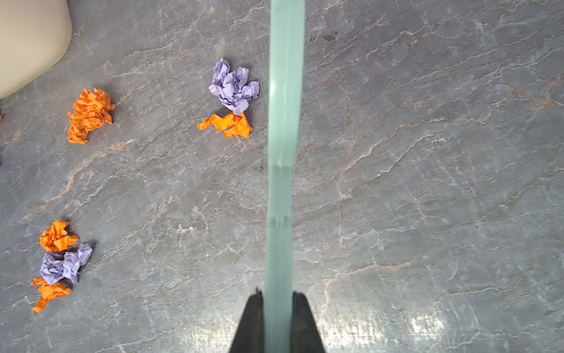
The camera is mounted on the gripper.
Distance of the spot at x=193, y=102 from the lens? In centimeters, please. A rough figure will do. The distance from the camera to the spot at x=193, y=102 is 32 cm.
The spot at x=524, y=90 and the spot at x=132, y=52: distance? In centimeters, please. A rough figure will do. Measured in 3D, the distance from the spot at x=524, y=90 to the spot at x=132, y=52 is 41 cm.
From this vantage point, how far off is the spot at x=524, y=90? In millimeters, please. The spot at x=524, y=90 sits 251 mm from the camera.
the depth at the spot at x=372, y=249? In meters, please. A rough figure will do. The spot at x=372, y=249 is at a depth of 0.28 m.
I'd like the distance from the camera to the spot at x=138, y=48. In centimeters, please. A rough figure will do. The spot at x=138, y=48 appears at a camera distance of 34 cm.
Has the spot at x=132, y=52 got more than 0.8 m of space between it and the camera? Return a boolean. false
